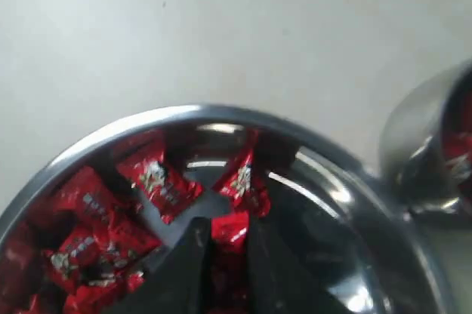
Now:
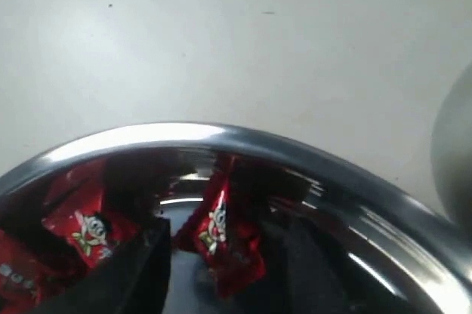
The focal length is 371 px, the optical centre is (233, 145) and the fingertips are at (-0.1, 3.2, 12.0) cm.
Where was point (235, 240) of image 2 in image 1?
[253, 189]
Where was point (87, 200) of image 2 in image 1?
[153, 154]
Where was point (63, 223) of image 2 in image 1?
[133, 169]
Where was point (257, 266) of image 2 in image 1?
[263, 208]
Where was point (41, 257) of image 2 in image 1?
[112, 191]
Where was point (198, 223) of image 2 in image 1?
[228, 174]
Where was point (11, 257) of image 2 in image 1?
[93, 189]
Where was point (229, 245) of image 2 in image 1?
[251, 192]
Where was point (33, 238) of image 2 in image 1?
[107, 178]
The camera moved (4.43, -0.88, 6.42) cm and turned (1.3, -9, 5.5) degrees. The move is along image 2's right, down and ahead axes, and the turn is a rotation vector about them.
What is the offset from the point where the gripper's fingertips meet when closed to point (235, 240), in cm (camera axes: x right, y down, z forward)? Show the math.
In image 1: (253, 189)
Lens distortion: small
Corrected for the turn = (253, 189) rotated by (-1.3, 9, -5.5) degrees = (317, 194)
Disparity in x = 317 - 235 = 82 px
Pixels from centre = 317 - 233 = 84 px
Depth = (focal length * move right - pixels from centre * move ahead) / disparity = (371 * 4.43 - 84 * 6.42) / 82 = (1643.53 - 539.28) / 82 = 1104.25 / 82 = 13.5 cm
Right of the camera = (x - centre x) * depth / focal length = (235 - 233) * 13.5 / 371 = 0.1 cm
Down from the camera = (y - centre y) * depth / focal length = (240 - 145) * 13.5 / 371 = 3.5 cm
Offset = (right, down, depth) - fingertips = (0.1, 3.5, 13.5) - (-0.1, 3.2, 12.0) = (0.2, 0.3, 1.5) cm
Between the fingers? maybe
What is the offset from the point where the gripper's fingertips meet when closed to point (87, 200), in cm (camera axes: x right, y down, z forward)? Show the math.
In image 1: (153, 154)
Lens distortion: small
Corrected for the turn = (153, 154) rotated by (-1.3, 9, -5.5) degrees = (214, 167)
Disparity in x = 214 - 87 = 127 px
Pixels from centre = 214 - 233 = -19 px
Depth = (focal length * move right - pixels from centre * move ahead) / disparity = (371 * 4.43 - (-19) * 6.42) / 127 = (1643.53 - (-121.98)) / 127 = 1765.51 / 127 = 13.9 cm
Right of the camera = (x - centre x) * depth / focal length = (87 - 233) * 13.9 / 371 = -5.5 cm
Down from the camera = (y - centre y) * depth / focal length = (200 - 145) * 13.9 / 371 = 2.1 cm
Offset = (right, down, depth) - fingertips = (-5.5, 2.1, 13.9) - (-0.1, 3.2, 12.0) = (-5.4, -1.1, 1.9) cm
Between the fingers? no
